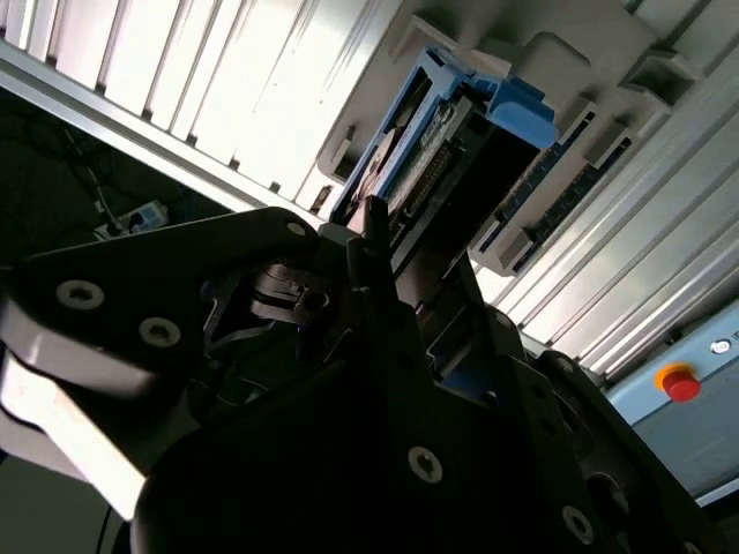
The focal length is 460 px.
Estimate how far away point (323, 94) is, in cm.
36.4
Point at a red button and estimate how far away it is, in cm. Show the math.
Location: (681, 386)
Opposite edges: (672, 372), (691, 399)
Apparent size = √((691 − 672)² + (399 − 372)²) = 33 px
Physical size ≈ 3.0 cm
Depth = focal length × physical size ÷ apparent size = 460 × 3.0 ÷ 33 = 41.8 cm
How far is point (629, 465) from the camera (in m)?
0.10
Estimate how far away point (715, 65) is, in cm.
34.1
